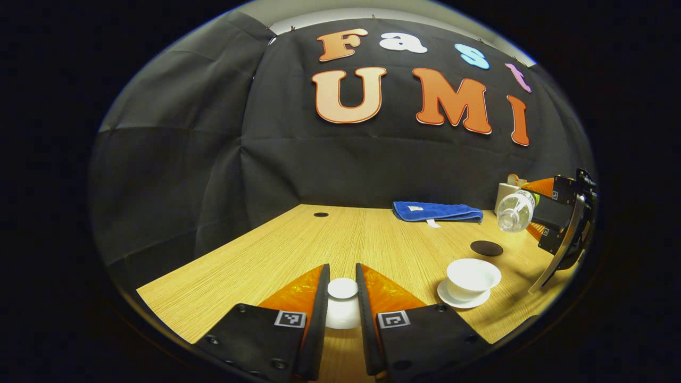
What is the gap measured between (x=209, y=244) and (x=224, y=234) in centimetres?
9.1

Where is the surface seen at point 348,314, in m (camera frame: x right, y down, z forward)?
(0.005, 0.085, 0.082)

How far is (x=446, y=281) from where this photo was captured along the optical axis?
0.627ft

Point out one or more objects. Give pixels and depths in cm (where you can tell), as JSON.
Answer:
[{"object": "wooden tabletop", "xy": [298, 250], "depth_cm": 34.1}, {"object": "white round teacup lid", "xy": [342, 288], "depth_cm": 10.7}, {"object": "open white porcelain teacup", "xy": [472, 276]}]

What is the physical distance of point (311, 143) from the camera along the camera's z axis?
69.1 centimetres

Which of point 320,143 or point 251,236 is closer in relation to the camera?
point 251,236

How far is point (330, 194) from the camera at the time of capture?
0.76 metres

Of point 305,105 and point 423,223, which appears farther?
point 305,105

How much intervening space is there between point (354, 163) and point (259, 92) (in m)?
0.60

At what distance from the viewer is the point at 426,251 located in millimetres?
337

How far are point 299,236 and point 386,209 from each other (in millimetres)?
437

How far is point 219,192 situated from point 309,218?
1.245 ft

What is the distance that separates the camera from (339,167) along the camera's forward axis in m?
0.71

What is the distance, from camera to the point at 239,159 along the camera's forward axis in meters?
0.64

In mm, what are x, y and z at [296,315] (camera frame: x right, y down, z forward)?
(-22, 70, 64)

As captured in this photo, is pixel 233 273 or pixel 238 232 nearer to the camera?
pixel 233 273

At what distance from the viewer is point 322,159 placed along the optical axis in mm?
711

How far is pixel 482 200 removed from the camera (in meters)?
0.58
